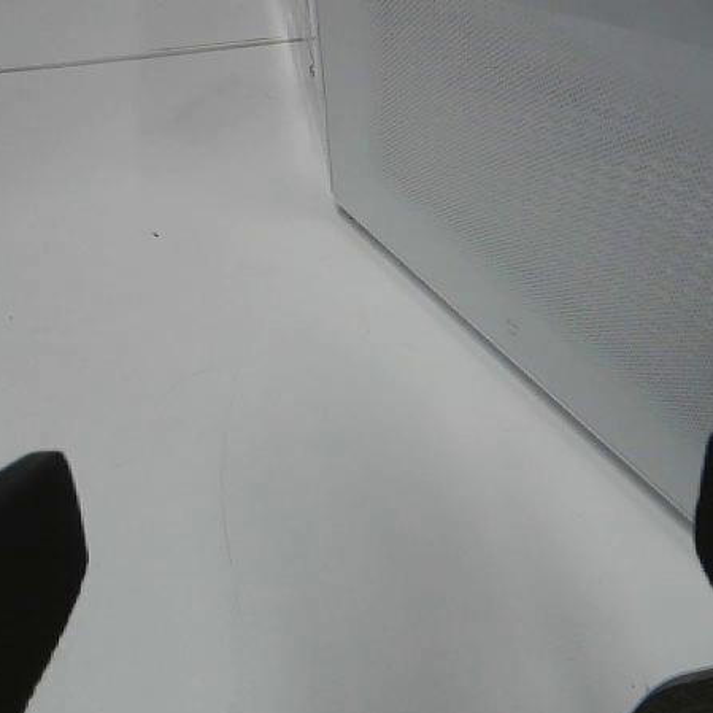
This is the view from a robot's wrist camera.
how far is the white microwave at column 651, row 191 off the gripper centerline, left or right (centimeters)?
10.1 centimeters right
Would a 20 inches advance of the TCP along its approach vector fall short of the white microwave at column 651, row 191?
Nope
